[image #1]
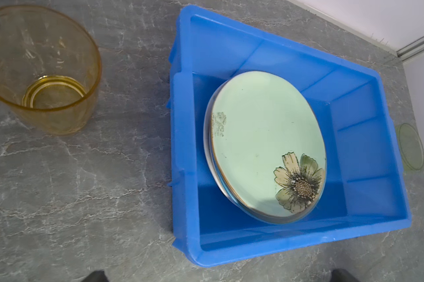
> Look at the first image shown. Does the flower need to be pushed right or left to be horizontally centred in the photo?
left
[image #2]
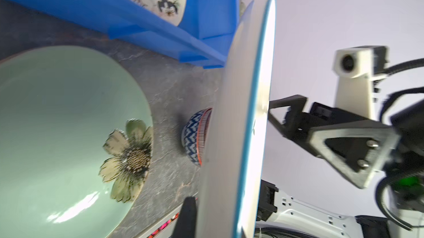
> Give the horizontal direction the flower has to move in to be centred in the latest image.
right
